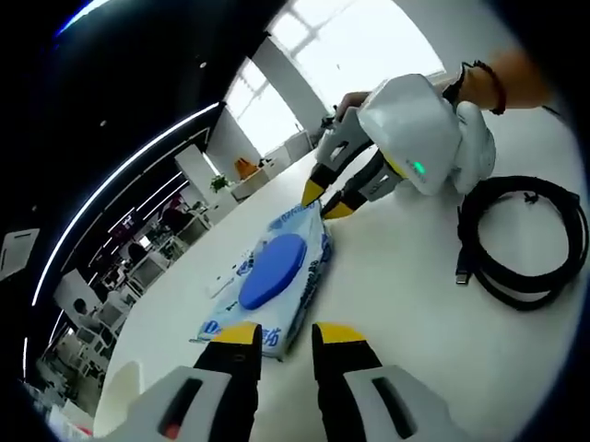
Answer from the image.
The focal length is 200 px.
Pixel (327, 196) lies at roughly 13 inches from the camera.
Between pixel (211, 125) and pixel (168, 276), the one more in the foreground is pixel (168, 276).
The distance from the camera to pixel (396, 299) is 4 inches.
